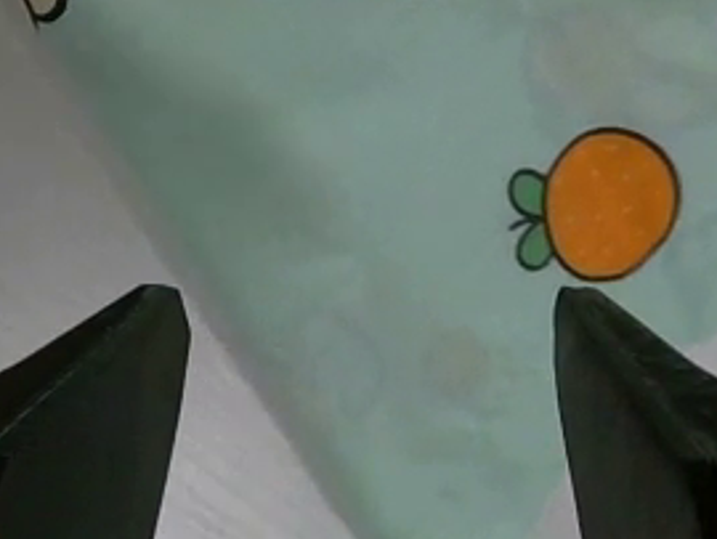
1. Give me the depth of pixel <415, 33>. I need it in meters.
Approx. 0.204 meters.
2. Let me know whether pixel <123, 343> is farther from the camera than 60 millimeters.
Yep.
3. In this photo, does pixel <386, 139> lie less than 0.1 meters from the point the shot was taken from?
Nope.
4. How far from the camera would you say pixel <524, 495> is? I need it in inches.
Approx. 9.9 inches.
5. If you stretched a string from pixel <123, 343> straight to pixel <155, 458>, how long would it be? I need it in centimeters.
Approx. 2.2 centimeters.
